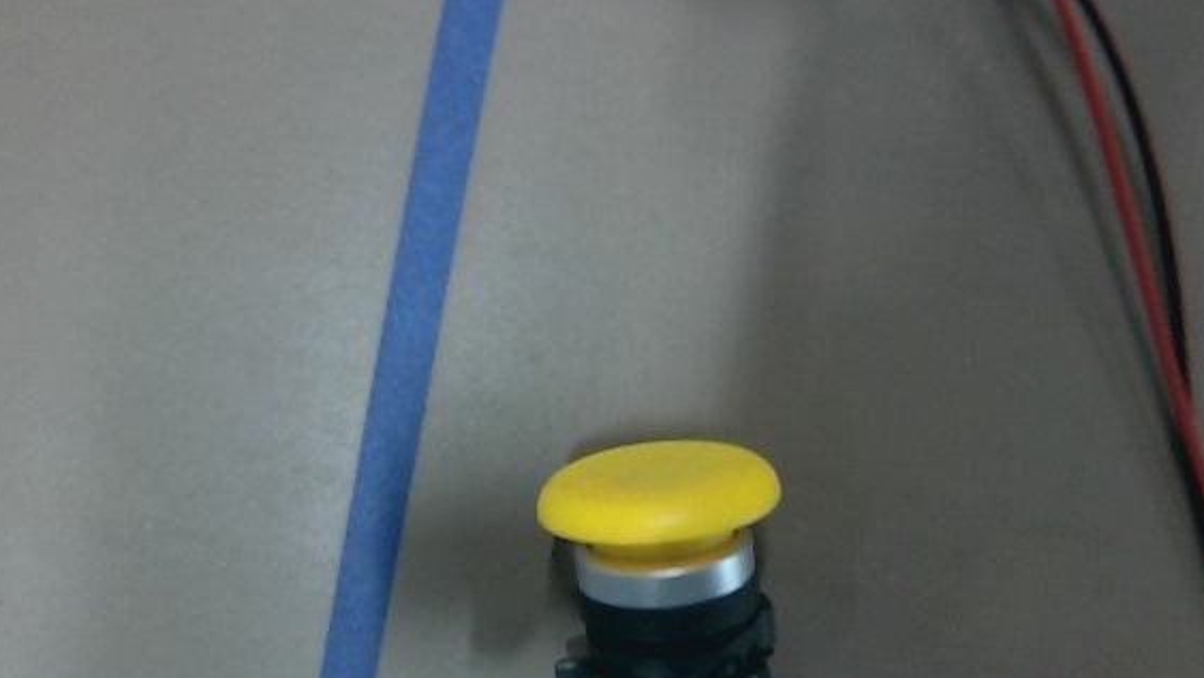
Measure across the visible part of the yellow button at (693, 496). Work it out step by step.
True size ≈ 3.7 cm
Opposite edges: (542, 496), (779, 496)
Apparent size = 779 - 542 = 237 px
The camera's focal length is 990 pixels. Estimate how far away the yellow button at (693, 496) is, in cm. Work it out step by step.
Distance from the camera = focal length * true size / apparent size = 990 * 3.7 / 237 = 15.5 cm
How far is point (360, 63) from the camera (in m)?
0.174
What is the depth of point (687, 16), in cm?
17.3
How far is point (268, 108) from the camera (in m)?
0.174
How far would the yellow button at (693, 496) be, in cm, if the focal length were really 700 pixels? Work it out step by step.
Distance from the camera = focal length * true size / apparent size = 700 * 3.7 / 237 = 10.9 cm
